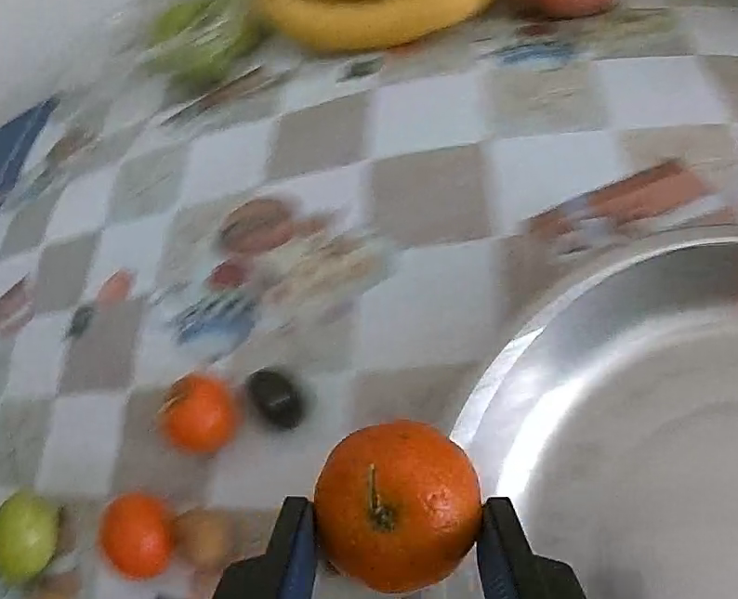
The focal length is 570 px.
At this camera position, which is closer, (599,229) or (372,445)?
(372,445)

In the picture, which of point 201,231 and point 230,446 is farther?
point 201,231

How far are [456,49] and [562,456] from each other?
0.263 m

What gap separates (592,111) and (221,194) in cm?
22.3

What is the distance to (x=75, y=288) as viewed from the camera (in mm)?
359

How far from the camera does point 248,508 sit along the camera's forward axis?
0.772 feet

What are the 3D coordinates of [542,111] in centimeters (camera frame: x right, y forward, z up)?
(9.3, 29.0, 10.5)

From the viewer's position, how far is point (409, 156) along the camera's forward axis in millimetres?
304

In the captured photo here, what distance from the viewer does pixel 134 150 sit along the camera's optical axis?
16.06 inches

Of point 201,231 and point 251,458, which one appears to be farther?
point 201,231

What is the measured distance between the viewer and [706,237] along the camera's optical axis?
0.625ft

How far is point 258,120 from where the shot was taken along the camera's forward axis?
0.370 metres

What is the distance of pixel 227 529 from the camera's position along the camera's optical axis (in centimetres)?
23.3

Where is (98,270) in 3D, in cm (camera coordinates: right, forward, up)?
(-18.3, 35.8, 2.3)

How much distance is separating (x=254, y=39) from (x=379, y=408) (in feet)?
1.110

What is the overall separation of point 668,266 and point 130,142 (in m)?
0.397

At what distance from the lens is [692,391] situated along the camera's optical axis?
0.638 ft

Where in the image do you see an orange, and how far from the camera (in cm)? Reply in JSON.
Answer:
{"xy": [397, 517], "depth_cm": 10.4}
